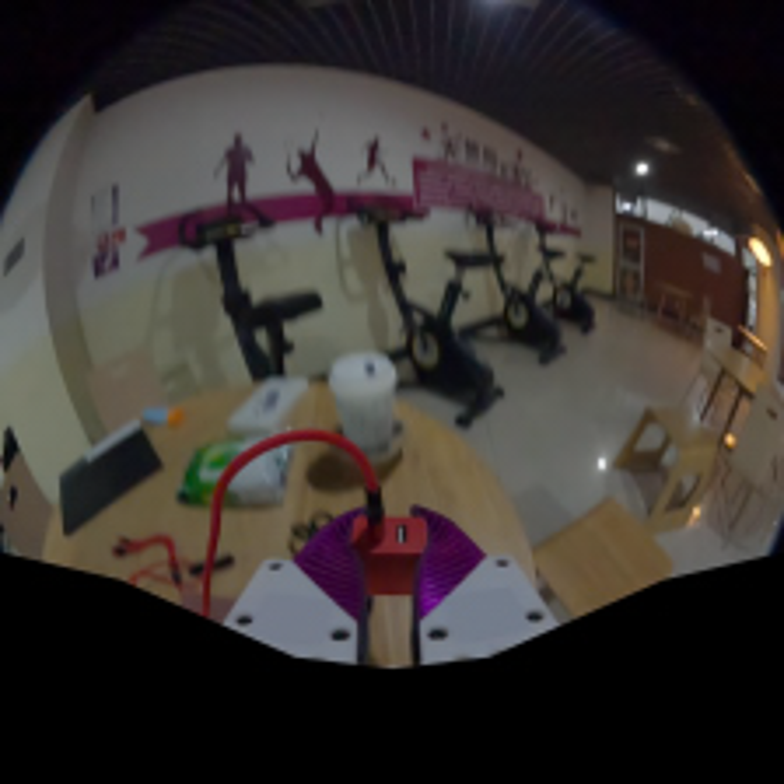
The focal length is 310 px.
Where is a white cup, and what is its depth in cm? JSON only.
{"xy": [362, 386], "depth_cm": 37.3}
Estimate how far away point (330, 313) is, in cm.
221.7
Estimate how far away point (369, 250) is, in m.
2.20
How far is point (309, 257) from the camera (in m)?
1.94
